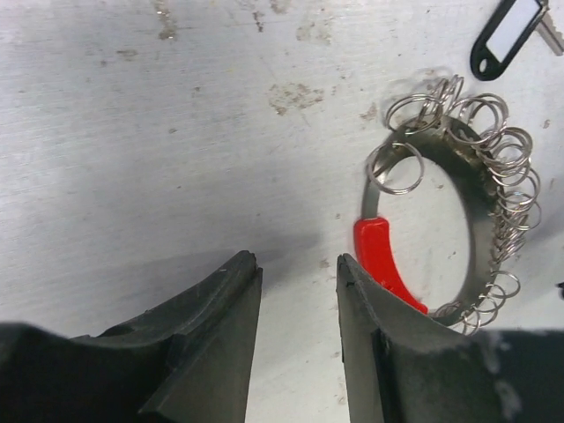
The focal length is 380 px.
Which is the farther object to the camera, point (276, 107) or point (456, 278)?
point (456, 278)

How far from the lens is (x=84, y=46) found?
0.361ft

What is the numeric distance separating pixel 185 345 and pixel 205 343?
0.01 m

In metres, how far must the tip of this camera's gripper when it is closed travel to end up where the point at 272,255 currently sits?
0.01

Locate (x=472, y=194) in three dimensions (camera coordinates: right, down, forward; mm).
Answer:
(102, -9, 196)

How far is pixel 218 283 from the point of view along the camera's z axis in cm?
10.7

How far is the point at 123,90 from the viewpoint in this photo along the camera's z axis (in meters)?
0.12

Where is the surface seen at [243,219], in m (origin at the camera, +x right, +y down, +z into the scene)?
(-0.014, 0.003, 0.149)

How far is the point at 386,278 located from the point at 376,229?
29mm

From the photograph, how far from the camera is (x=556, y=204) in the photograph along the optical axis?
23.6 centimetres

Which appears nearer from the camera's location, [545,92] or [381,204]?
[381,204]

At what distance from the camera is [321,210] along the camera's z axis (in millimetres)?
162

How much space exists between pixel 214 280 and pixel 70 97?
67mm

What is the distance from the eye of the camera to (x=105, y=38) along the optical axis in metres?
0.11

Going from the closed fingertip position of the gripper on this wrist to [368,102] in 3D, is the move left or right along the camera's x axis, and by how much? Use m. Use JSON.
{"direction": "right", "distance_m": 0.030}

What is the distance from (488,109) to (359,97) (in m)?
0.08

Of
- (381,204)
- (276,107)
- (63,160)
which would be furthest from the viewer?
(381,204)

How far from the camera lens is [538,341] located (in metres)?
0.03

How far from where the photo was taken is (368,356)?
0.06 meters

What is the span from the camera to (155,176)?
0.13 m

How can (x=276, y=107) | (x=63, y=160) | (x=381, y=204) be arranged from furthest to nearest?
(x=381, y=204), (x=276, y=107), (x=63, y=160)

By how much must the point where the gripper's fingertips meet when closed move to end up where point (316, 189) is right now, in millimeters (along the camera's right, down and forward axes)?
(9, -28, 8)

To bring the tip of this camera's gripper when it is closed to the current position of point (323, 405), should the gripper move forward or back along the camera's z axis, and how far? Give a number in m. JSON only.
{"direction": "forward", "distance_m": 0.058}

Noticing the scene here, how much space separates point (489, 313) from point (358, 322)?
0.670 ft

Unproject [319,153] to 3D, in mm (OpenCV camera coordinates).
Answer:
(15, -23, 152)

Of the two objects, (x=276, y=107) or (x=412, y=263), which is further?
(x=412, y=263)

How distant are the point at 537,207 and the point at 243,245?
19.1 cm
